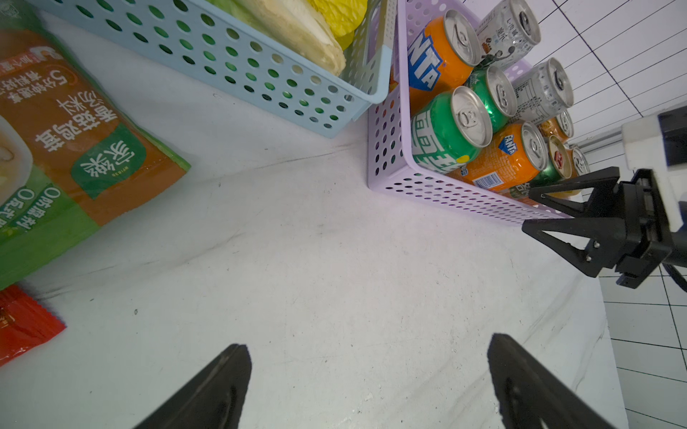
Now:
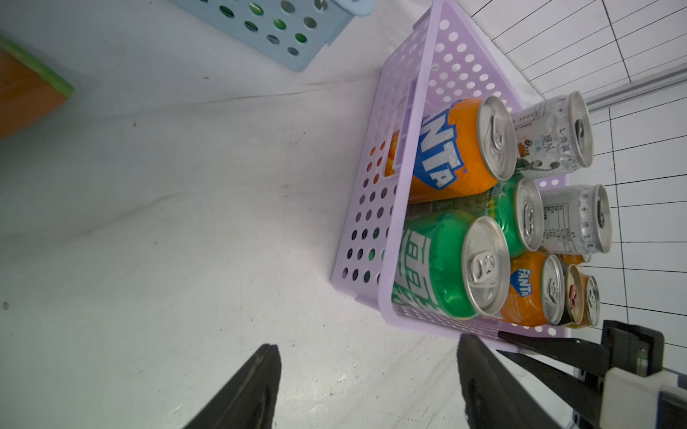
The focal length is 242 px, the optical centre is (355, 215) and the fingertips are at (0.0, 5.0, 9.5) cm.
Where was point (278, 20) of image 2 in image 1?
[318, 108]
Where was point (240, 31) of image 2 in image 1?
[291, 116]
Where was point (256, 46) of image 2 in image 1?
[302, 124]
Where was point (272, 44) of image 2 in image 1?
[313, 122]
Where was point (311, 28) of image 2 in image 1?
[341, 111]
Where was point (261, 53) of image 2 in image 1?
[305, 128]
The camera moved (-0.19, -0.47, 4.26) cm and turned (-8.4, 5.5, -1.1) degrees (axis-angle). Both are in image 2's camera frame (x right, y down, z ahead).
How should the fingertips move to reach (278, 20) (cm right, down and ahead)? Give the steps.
Same point in image 1: (318, 108)
Lens distortion: small
With the camera's turn undone = (318, 108) rotated by (8.4, -5.5, 1.1) degrees = (292, 58)
Disparity in y = 58 − 20 = 38 px
Pixels from centre = 58 − 215 = -157 px
Depth = (focal length × move down − pixels from centre × move ahead) ÷ disparity = (242 × (-0.47) − (-157) × 4.26) ÷ 38 = (-113.74 − (-668.82)) ÷ 38 = 555.08 ÷ 38 = 14.6 cm
Right of the camera ≈ -4.7 cm
Down from the camera ≈ -11.1 cm
Offset = (right, down, depth) − fingertips = (-4.7, -11.1, 14.6) − (0.0, 5.0, 9.5) = (-4.7, -16.1, 5.1) cm
Between the fingers? no
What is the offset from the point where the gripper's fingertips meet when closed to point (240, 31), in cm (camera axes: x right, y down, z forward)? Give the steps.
Same point in image 1: (291, 116)
Lens distortion: small, but non-square pixels can throw off triangulation
Depth ≈ 16.4 cm
Right of the camera ≈ -7.9 cm
Down from the camera ≈ -11.8 cm
Offset = (right, down, depth) − fingertips = (-7.9, -11.8, 16.4) − (0.0, 5.0, 9.5) = (-7.9, -16.8, 6.9) cm
Between the fingers? no
